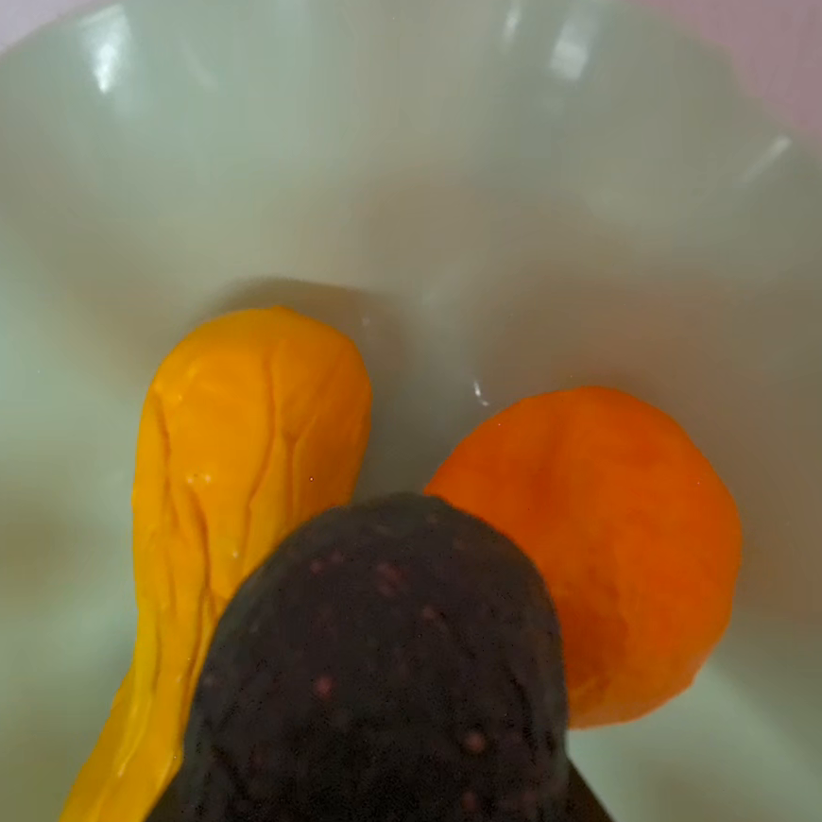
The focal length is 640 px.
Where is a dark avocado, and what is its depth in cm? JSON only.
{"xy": [377, 766], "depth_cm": 6.4}
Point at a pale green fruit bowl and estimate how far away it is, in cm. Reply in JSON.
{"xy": [440, 152], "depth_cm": 11.2}
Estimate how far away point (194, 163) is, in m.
0.119
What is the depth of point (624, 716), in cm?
11.4
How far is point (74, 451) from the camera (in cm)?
14.9
